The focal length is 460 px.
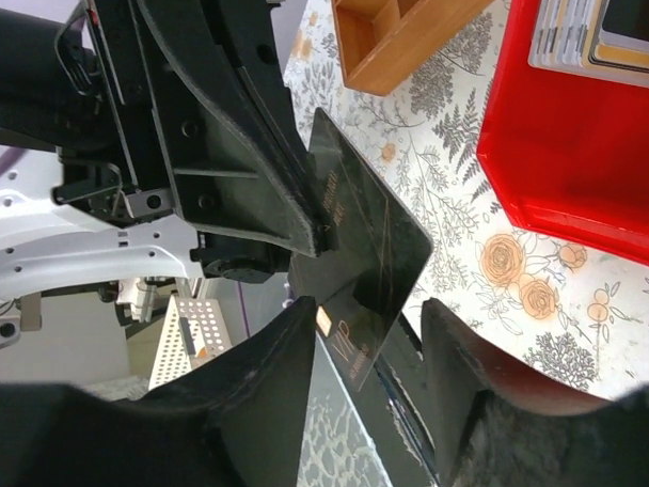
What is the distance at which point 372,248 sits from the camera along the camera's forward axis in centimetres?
14.2

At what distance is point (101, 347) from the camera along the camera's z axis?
7.818 feet

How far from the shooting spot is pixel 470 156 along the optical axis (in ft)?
1.19

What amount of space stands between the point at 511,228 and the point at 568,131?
0.08 meters

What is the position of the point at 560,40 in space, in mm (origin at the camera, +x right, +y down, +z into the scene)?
(120, -103, 223)

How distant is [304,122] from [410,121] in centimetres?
21.7

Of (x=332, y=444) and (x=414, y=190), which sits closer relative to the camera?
(x=414, y=190)

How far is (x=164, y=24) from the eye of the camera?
0.16 metres

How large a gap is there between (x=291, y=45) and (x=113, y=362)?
7.153 feet

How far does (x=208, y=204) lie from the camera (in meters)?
0.20

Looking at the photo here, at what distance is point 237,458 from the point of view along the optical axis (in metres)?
0.06

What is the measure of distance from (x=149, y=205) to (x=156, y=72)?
54mm

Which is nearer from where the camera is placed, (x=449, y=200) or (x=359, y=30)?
(x=449, y=200)

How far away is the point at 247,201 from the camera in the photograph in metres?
0.18

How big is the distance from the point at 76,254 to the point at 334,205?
0.35 meters

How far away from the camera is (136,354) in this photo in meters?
2.45

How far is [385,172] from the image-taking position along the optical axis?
458mm

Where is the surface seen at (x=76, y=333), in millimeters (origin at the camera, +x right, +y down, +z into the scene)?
(-1192, 437, 2342)

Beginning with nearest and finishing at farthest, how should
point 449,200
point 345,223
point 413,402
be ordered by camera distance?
point 345,223
point 449,200
point 413,402

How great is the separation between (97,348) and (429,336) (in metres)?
2.57

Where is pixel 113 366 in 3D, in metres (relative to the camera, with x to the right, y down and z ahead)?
(-1.038, 0.612, 2.384)

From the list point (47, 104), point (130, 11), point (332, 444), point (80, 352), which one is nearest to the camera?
point (130, 11)

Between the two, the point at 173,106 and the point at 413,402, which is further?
the point at 413,402
